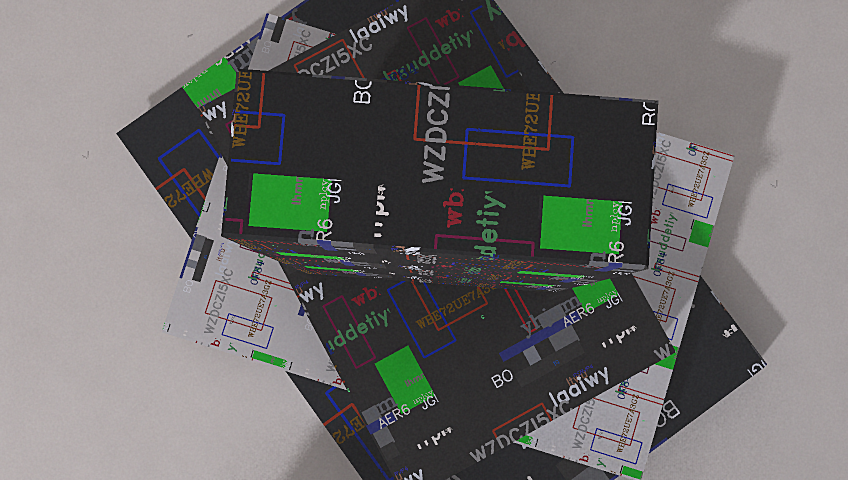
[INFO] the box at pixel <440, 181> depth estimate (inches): 9.0
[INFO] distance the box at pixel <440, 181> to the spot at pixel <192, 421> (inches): 10.5
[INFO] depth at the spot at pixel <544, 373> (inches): 15.5
